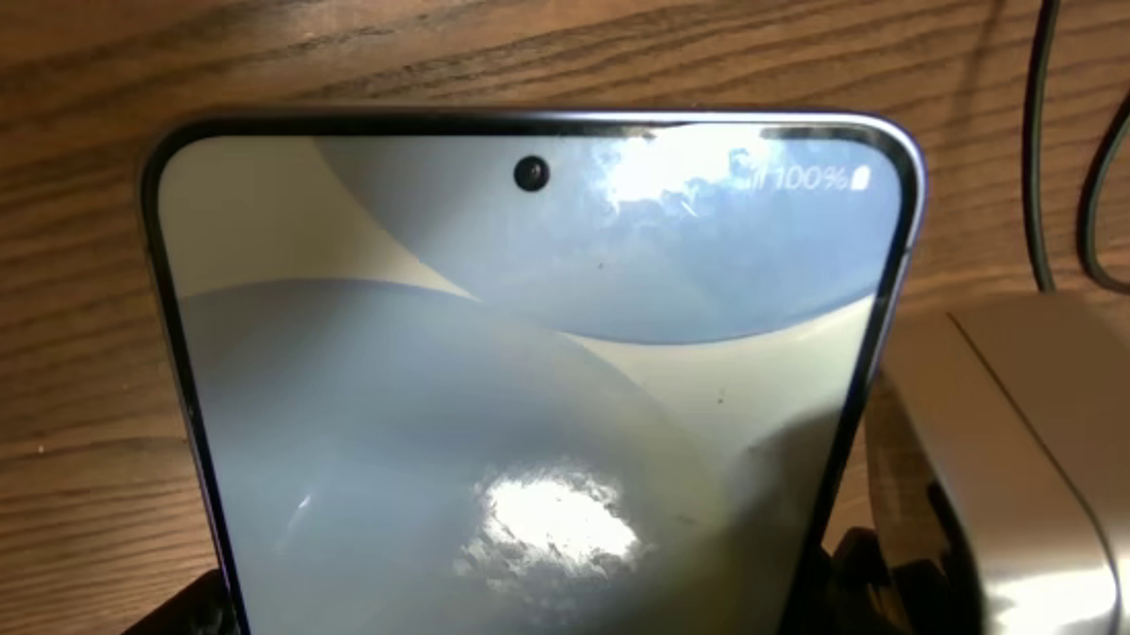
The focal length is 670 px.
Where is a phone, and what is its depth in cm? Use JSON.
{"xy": [526, 412], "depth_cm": 7.8}
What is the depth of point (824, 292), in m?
0.07
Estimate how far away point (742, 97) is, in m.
0.20
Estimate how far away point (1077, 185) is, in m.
0.26
